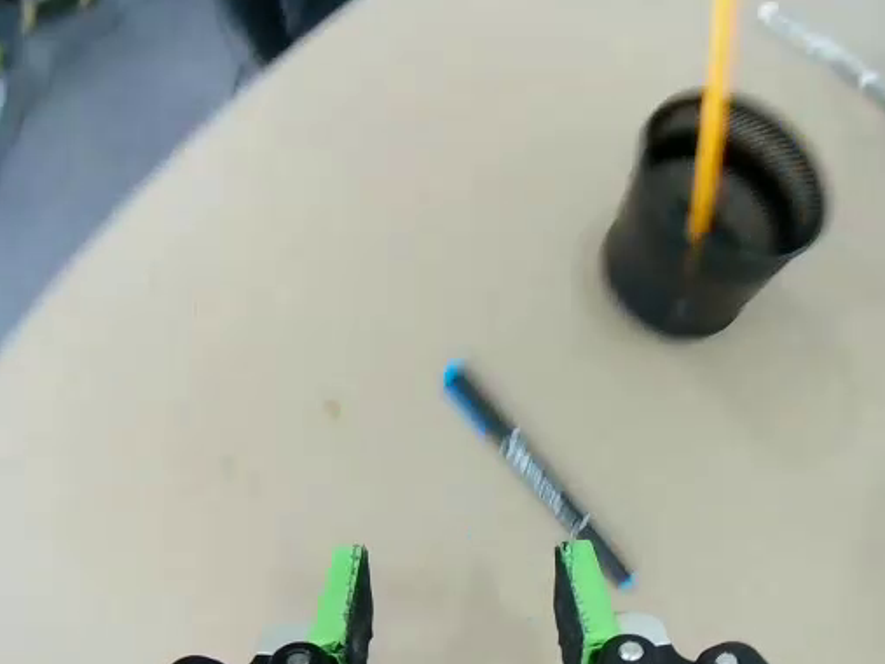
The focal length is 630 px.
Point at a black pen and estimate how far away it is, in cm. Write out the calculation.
Pixel: (540, 479)
Opposite edges: (445, 367), (629, 586)
Size in the image = √((629 − 445)² + (586 − 367)²) = 286 px
True size ≈ 13.6 cm
Depth = focal length × true size / size in the image = 630 × 13.6 / 286 = 30.0 cm
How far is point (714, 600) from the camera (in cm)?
27.5
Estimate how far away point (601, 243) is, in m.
0.316
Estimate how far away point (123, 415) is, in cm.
31.4
